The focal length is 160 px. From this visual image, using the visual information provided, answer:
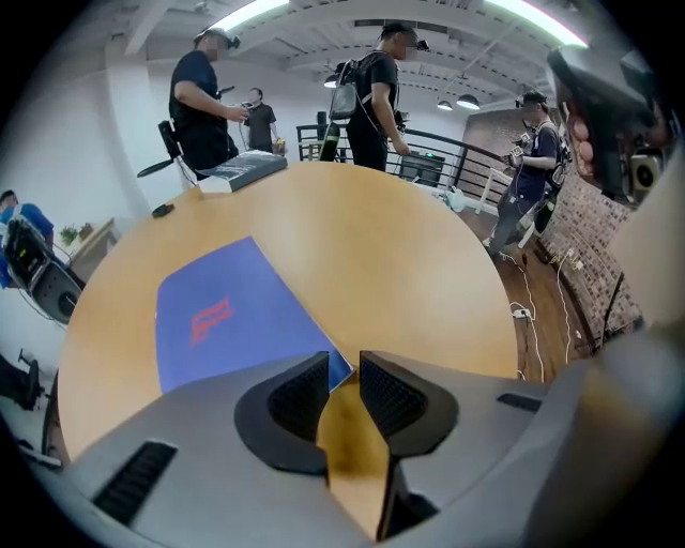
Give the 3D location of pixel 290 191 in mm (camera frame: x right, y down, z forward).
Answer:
(-125, -194, 347)

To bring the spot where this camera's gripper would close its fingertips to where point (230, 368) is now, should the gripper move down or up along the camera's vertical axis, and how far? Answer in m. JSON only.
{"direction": "down", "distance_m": 0.022}

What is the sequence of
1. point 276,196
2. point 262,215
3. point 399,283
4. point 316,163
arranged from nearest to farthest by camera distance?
point 399,283 < point 262,215 < point 276,196 < point 316,163

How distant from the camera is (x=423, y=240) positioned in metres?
0.223

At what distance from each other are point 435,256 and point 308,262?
16.5 centimetres

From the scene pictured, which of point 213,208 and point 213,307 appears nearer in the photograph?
point 213,307

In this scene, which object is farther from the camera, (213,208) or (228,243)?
(213,208)

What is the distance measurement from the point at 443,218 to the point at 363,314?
25.4cm

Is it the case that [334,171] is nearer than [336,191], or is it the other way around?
[336,191]

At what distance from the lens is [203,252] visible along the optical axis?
0.206 metres

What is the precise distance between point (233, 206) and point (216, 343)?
31.7 centimetres

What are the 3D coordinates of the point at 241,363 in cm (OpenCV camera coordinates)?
(-8.0, 7.1, 10.5)

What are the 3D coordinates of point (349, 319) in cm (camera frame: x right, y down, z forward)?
(0.5, 4.2, 14.2)

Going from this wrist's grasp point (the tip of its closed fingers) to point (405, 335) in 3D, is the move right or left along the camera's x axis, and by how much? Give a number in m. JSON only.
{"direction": "right", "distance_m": 0.046}

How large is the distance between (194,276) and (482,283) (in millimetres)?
361

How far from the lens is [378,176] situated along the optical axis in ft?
1.428

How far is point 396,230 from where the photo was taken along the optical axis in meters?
0.238

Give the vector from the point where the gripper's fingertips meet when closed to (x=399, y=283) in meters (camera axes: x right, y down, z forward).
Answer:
(0.053, -0.042, 0.060)

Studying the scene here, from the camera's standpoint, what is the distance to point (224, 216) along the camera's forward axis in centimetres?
27.5

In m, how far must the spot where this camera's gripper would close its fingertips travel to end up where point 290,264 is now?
0.123

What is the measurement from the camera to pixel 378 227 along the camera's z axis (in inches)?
9.55

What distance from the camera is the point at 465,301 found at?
6.01 inches

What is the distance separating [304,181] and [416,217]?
1.004 ft

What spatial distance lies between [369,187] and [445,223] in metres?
0.198

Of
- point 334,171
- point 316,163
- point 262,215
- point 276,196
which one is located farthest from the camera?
point 316,163

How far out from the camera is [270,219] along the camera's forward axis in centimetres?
25.8

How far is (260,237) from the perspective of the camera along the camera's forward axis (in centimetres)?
22.6
